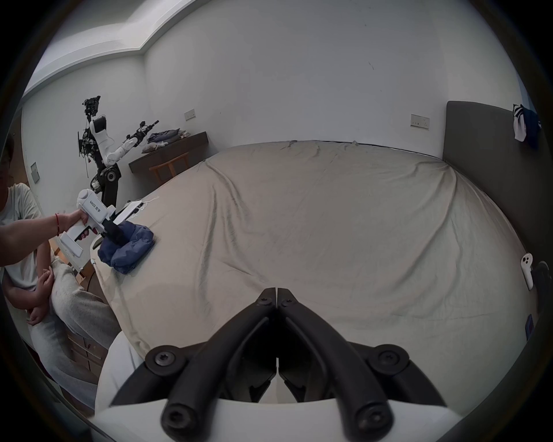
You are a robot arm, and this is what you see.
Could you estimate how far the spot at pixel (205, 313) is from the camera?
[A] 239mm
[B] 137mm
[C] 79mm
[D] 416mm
[A]

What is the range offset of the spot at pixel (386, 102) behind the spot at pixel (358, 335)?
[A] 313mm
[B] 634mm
[B]

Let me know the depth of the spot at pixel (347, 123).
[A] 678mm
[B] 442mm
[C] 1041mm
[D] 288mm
[C]

